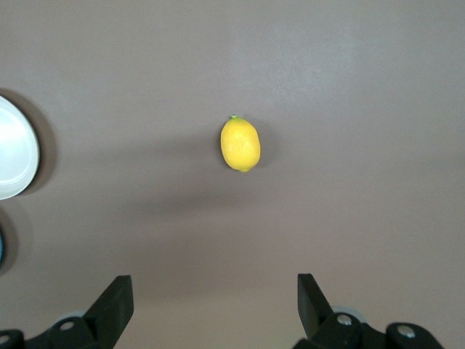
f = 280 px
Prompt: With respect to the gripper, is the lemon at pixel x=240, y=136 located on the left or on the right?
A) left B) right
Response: B) right

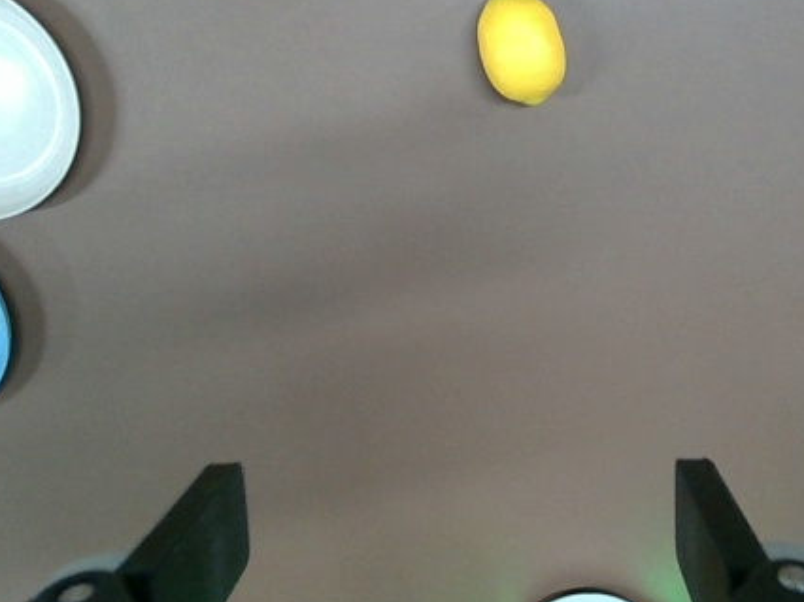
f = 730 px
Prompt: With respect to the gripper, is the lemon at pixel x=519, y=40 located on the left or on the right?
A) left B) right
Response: B) right

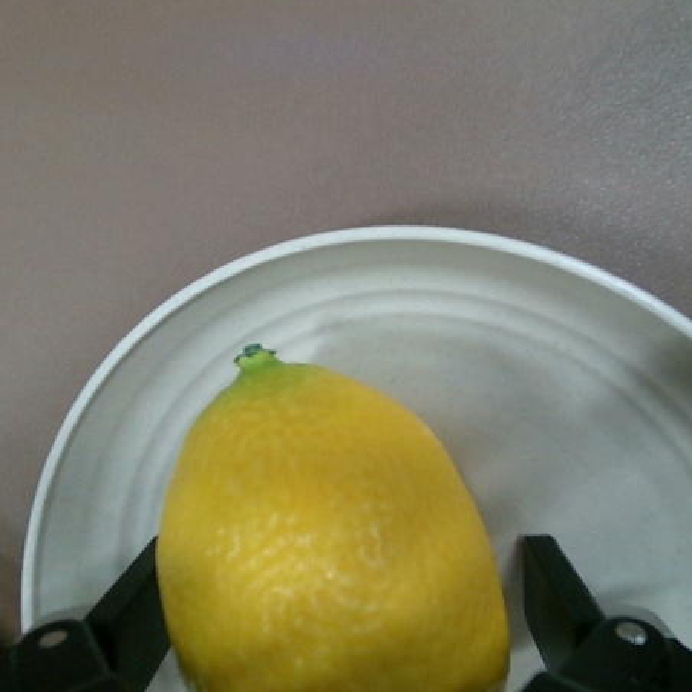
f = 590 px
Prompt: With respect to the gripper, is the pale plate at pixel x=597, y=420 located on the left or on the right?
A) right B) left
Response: A) right

